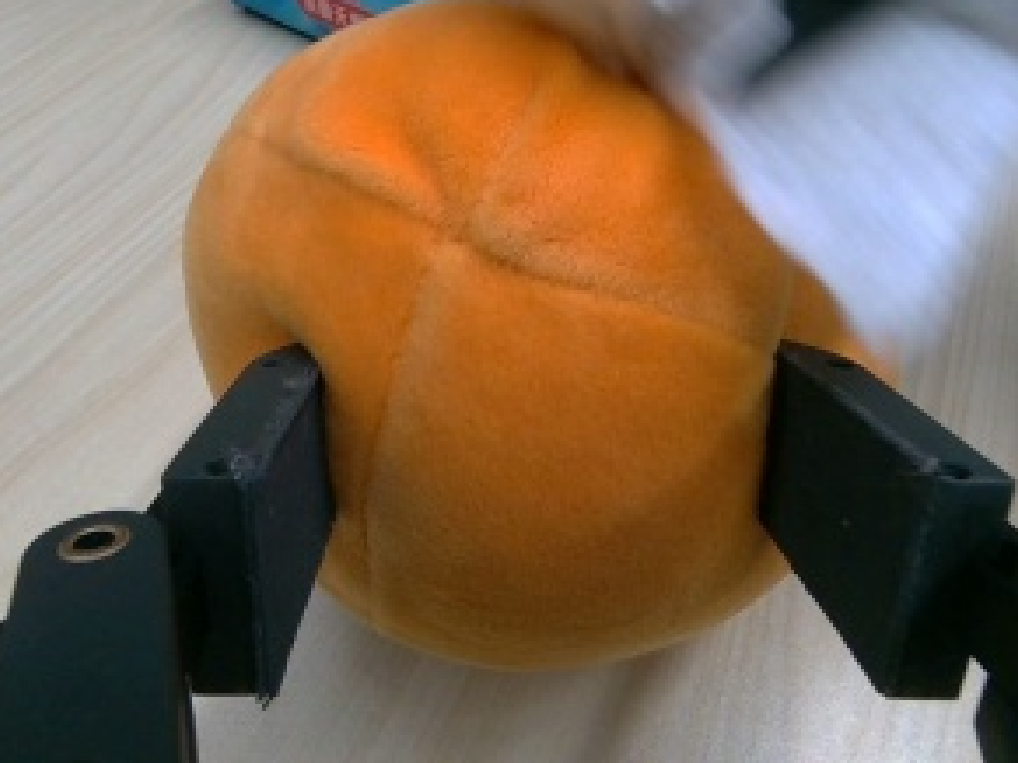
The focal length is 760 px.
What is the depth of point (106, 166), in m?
0.29
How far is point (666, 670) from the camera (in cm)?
15.7
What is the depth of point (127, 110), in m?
0.31
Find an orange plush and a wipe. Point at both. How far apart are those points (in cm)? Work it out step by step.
Orange plush: at (470, 222), depth ≈ 8.0 cm
Wipe: at (872, 141), depth ≈ 8.1 cm
Gap across the image ≈ 4.4 cm
Depth gap = 8.1 - 8.0 = 0.1 cm
Straight-line distance = √(gap across the image² + depth gap²) = √(4.4² + 0.1²) = 4.4 cm
